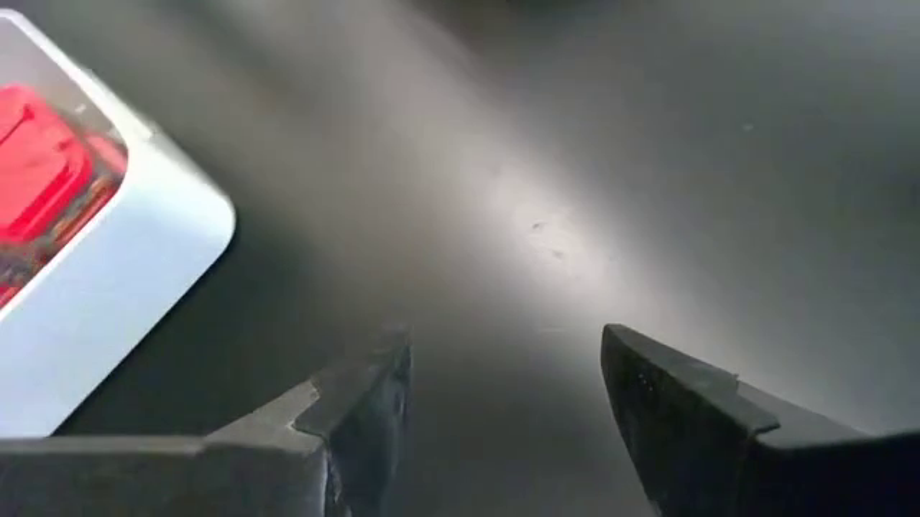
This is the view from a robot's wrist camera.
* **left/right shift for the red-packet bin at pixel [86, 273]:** 17.1 centimetres to the left
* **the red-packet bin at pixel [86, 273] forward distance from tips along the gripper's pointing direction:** 8.5 centimetres
